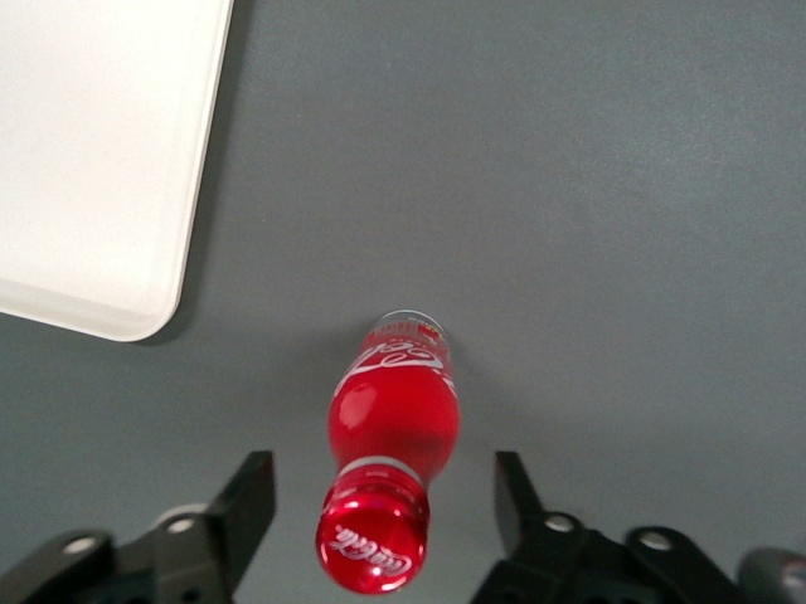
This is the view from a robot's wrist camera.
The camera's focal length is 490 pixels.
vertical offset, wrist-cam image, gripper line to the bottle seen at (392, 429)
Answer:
up 0.009 meters
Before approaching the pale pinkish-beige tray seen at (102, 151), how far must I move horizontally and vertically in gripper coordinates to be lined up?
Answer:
left 0.170 meters, up 0.124 meters
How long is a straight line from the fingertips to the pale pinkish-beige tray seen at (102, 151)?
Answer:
~0.254 meters
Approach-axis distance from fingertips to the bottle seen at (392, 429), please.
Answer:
~0.011 meters
